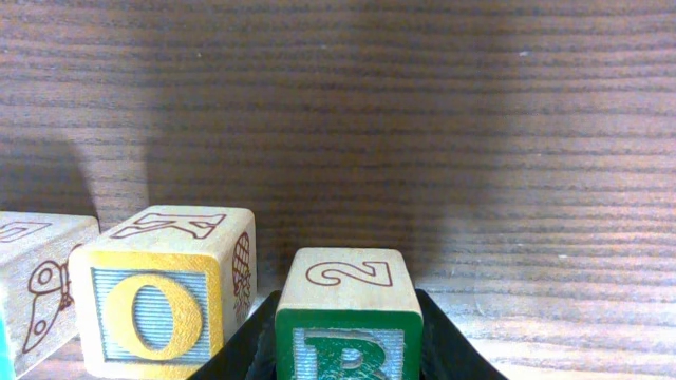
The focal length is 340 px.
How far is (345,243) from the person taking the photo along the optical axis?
98mm

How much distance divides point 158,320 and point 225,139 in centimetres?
4.5

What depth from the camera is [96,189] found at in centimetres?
9.3

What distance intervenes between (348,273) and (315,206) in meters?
0.02

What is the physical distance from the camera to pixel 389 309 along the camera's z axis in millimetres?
70

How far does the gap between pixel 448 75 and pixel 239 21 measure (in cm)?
5.3

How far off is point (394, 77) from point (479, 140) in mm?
28

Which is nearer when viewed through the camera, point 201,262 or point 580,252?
point 201,262

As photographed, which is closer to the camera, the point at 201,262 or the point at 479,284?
the point at 201,262

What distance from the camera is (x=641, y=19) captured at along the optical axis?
0.274 feet

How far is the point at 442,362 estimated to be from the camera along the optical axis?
0.07 meters

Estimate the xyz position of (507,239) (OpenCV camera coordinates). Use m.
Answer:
(0.048, 0.014, 0.098)

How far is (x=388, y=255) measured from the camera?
0.09 meters

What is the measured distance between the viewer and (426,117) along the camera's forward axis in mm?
89

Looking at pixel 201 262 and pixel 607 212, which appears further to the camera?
pixel 607 212

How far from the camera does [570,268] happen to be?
0.328 ft

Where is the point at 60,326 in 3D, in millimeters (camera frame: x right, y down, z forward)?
(-69, 33, 83)

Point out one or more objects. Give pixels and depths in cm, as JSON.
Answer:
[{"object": "green-framed cube", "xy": [349, 307], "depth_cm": 7.1}, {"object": "pale cube", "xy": [37, 277], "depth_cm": 7.6}]
